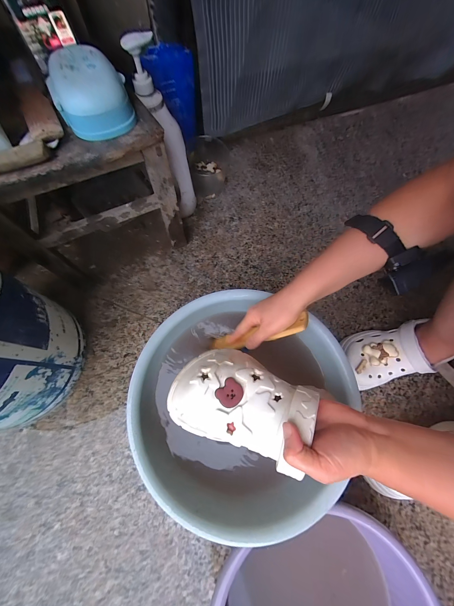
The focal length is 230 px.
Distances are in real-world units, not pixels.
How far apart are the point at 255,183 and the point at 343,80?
0.391m

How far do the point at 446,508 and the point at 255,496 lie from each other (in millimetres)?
230

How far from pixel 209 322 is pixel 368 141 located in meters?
0.792

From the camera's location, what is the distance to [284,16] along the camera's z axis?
0.514 m

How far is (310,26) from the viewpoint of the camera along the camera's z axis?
58.7 centimetres

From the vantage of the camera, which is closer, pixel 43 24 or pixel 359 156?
pixel 43 24

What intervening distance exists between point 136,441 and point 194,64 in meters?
0.722

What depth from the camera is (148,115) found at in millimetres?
334

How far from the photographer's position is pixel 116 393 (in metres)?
0.455

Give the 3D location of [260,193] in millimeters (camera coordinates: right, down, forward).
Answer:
(95, -311, 643)

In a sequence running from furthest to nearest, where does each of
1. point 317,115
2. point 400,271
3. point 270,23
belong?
point 317,115, point 270,23, point 400,271

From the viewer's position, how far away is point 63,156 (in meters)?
0.302

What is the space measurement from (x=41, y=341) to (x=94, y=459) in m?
0.240

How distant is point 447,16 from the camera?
608mm

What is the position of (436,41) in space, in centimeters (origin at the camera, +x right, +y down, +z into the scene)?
(61.5, -76.7, 66.7)

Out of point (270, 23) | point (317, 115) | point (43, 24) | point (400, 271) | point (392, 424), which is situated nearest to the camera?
point (392, 424)

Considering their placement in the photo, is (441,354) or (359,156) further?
(359,156)

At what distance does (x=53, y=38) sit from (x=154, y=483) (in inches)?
25.64

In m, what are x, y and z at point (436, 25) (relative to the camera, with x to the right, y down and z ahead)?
(0.570, -0.755, 0.618)

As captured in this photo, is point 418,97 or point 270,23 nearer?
point 270,23

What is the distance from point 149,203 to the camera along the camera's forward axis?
0.423 meters

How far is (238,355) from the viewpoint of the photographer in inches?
12.60

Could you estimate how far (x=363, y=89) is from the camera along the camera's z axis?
712 millimetres
